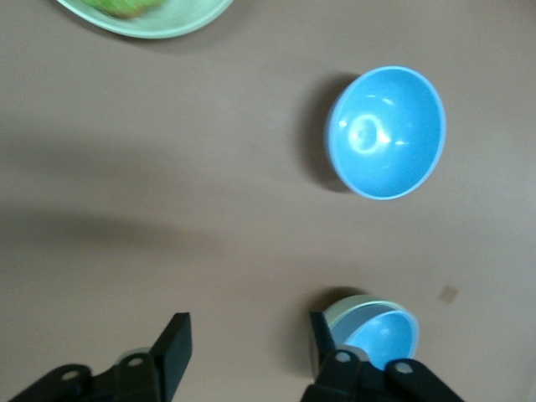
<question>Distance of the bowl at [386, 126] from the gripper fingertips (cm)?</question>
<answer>29.9 cm</answer>
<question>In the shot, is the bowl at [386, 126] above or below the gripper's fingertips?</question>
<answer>Above</answer>
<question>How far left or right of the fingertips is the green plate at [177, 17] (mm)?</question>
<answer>Left by 73 mm</answer>
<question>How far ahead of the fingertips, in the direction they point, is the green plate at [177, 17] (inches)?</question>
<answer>5.6 in</answer>
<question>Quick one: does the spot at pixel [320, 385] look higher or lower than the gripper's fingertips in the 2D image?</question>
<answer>Lower</answer>
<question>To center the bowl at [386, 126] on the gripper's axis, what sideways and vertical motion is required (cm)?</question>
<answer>Right by 14.4 cm, up by 13.4 cm</answer>
